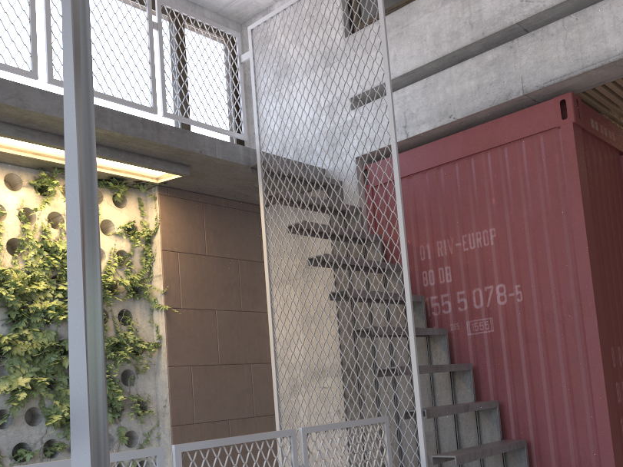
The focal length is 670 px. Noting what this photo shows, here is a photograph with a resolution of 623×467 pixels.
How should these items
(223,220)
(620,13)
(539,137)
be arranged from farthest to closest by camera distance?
(223,220) > (539,137) > (620,13)

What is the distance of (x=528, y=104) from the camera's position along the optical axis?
5321 mm

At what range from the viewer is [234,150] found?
5590mm

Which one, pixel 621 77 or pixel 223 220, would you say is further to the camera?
pixel 223 220

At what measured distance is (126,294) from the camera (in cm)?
567

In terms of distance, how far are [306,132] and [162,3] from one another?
6.09 ft

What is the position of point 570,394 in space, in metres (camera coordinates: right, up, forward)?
(1.84, -1.14, 4.72)

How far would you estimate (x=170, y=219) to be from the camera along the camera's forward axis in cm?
596

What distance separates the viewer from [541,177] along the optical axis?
510 cm

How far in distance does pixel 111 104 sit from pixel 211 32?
1.59m

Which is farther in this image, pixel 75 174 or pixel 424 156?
pixel 424 156

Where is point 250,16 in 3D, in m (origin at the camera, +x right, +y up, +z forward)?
(-0.64, 2.24, 7.35)

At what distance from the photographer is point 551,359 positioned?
4838mm

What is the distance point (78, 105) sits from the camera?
73.1 inches

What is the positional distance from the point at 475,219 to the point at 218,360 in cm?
255

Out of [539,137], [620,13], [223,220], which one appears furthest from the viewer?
[223,220]

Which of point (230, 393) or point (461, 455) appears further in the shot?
point (230, 393)

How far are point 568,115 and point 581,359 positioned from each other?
1743 mm

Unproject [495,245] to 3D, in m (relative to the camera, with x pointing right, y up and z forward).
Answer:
(1.42, -0.10, 5.28)

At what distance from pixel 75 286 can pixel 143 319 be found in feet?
13.6

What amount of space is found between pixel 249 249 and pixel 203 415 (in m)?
1.70

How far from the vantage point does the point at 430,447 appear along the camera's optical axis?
5.28 meters

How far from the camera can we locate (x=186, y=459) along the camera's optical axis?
5.51 m
